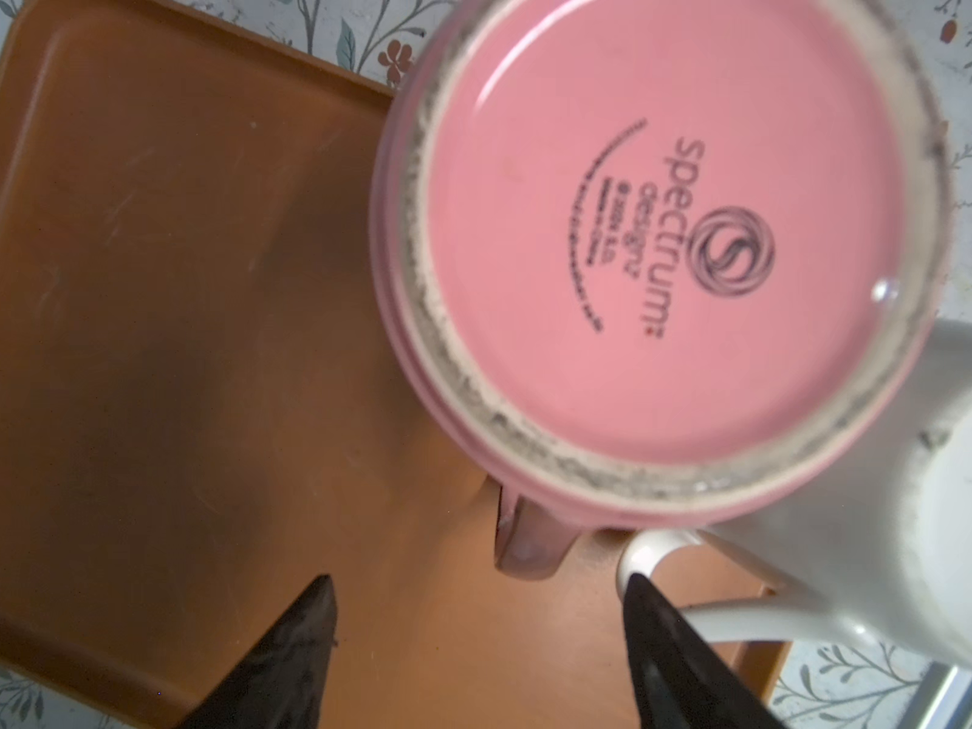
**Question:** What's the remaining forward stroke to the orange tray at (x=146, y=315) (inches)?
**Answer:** ~4.3 in

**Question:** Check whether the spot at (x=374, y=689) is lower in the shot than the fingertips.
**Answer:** yes

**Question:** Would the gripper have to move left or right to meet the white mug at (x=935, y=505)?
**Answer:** right

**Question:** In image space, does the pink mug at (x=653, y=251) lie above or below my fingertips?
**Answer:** above

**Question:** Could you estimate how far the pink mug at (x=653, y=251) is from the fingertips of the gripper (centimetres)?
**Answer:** ~7.9 cm

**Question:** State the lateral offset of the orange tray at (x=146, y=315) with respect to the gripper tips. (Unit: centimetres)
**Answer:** 14.3 cm to the left

